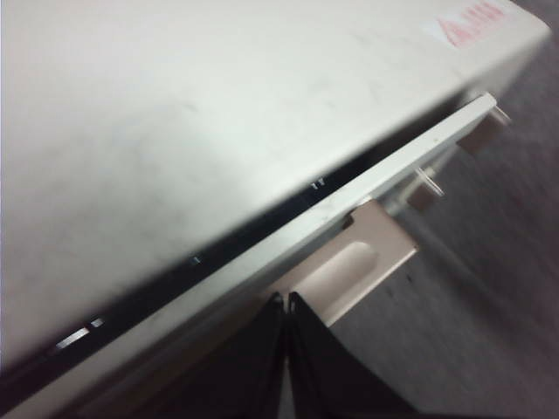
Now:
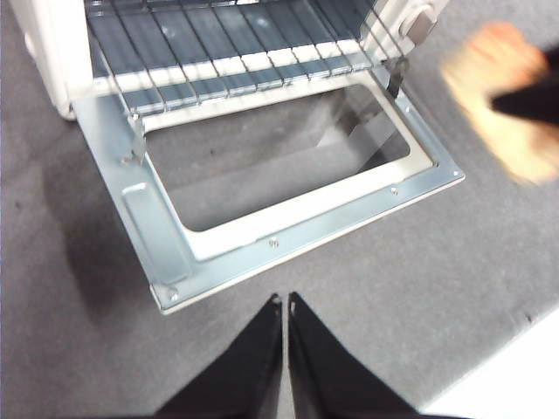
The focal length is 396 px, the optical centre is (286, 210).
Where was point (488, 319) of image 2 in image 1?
out of view
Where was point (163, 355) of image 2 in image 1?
out of view
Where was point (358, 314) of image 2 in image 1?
out of view
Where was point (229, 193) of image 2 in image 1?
out of view
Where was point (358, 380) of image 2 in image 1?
on the gripper
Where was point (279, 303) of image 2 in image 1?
on the gripper
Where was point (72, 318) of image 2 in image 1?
out of view
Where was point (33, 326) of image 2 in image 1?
out of view
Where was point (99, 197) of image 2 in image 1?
out of view
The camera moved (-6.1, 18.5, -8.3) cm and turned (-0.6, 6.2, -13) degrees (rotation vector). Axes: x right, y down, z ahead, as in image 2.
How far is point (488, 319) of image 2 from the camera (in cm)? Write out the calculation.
Match in image 1: out of view, so can't triangulate
Depth ≈ 35.7 cm
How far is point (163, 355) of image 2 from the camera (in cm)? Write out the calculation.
Match in image 1: out of view, so can't triangulate
Depth ≈ 25.8 cm
